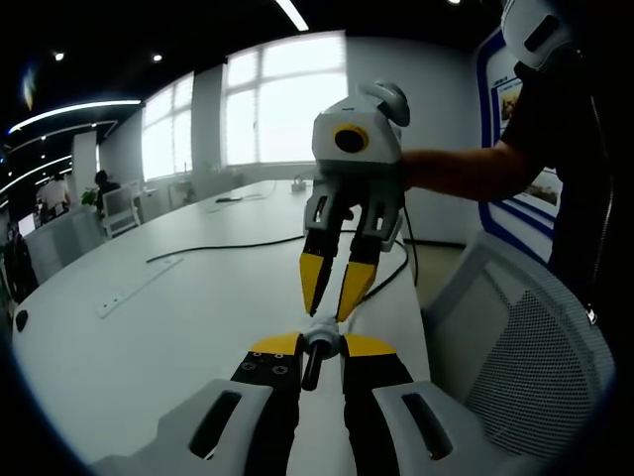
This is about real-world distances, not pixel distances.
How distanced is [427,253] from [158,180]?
4730 mm

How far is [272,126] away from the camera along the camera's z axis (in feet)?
7.68

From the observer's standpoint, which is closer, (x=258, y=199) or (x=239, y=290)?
(x=239, y=290)

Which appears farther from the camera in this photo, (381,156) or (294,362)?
(381,156)

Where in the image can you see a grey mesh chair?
[525,357]

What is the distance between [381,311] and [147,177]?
5005mm

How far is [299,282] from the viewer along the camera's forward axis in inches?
16.03

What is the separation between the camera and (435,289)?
167.6cm

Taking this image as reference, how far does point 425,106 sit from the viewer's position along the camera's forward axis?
1766 mm

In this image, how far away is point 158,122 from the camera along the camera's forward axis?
8.816 feet

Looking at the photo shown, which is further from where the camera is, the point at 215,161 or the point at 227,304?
the point at 215,161

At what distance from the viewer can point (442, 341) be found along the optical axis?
24.7 cm

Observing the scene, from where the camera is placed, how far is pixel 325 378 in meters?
0.21

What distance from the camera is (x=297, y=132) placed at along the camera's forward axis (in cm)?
230.6

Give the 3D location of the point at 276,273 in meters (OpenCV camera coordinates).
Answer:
(-0.093, 0.070, 0.435)

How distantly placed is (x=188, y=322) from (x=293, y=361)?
300mm

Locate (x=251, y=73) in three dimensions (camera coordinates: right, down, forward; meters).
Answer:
(-0.958, -2.283, 2.101)

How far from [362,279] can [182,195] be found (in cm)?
346.4
